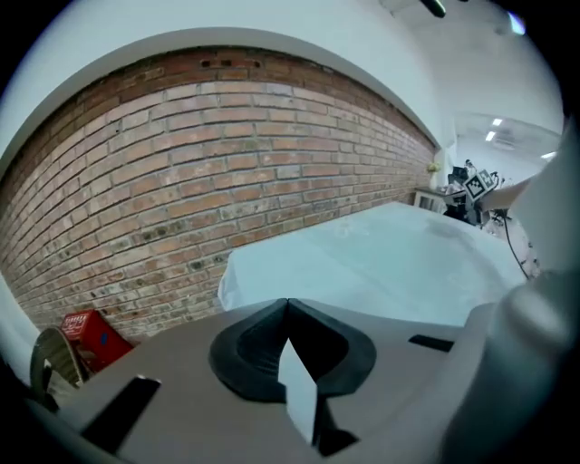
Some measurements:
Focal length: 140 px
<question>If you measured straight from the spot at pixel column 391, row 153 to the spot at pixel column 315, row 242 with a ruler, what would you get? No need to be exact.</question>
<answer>111 cm</answer>
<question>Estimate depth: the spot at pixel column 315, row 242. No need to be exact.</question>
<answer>34 cm</answer>
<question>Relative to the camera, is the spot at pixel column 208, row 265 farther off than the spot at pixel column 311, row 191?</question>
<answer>no</answer>
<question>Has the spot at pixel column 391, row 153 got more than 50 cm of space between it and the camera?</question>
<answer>yes</answer>
